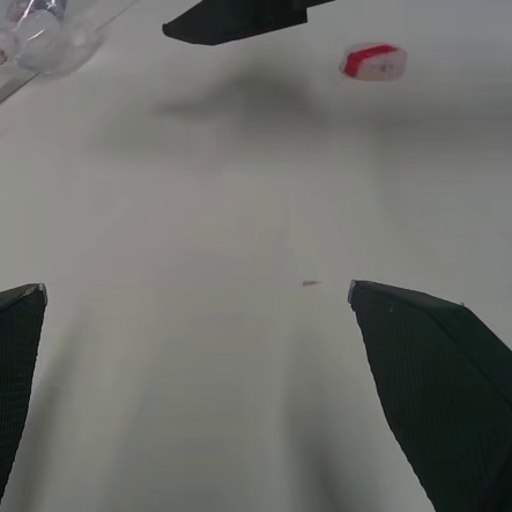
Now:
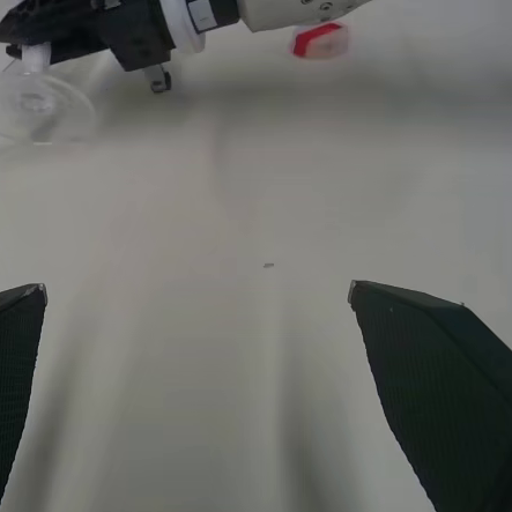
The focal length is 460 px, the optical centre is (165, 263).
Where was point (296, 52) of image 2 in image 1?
[347, 72]
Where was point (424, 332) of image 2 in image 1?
on the gripper
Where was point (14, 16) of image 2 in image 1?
moved
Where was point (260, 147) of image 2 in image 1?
[307, 160]
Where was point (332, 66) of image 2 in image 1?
[385, 87]
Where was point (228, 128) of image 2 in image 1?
[273, 139]
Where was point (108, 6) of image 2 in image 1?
moved
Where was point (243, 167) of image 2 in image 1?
[288, 177]
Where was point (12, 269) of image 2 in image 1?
[33, 260]
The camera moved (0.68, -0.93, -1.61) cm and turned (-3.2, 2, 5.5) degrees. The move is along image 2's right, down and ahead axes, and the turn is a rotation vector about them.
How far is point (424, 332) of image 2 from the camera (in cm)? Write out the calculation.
In image 1: it moves with the camera, so can't triangulate
Depth ~ 7.6 cm
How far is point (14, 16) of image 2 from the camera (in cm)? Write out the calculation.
In image 1: it moved, so can't triangulate
Depth ~ 24.9 cm
